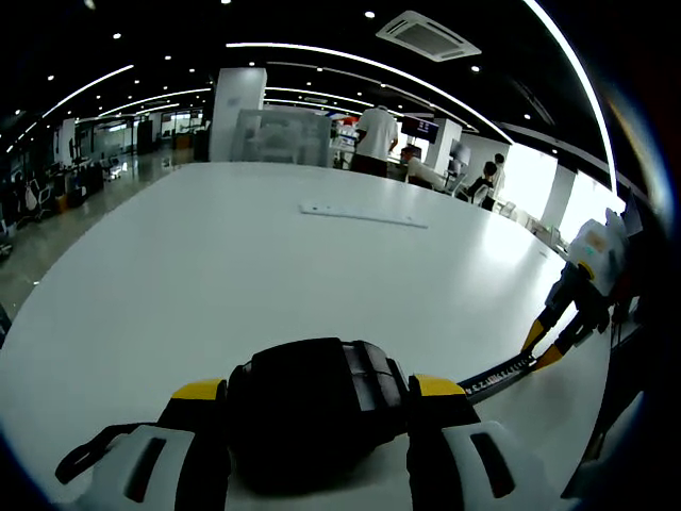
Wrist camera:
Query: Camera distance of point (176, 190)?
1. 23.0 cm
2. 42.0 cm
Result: 2. 42.0 cm
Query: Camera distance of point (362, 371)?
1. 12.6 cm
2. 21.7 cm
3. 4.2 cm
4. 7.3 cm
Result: 4. 7.3 cm
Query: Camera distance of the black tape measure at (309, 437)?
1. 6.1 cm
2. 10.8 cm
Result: 1. 6.1 cm
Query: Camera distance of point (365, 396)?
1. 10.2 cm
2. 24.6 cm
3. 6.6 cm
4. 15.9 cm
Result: 3. 6.6 cm
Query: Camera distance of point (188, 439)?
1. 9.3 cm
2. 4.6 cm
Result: 2. 4.6 cm
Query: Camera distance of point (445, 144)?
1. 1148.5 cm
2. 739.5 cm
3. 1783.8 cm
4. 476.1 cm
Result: 4. 476.1 cm
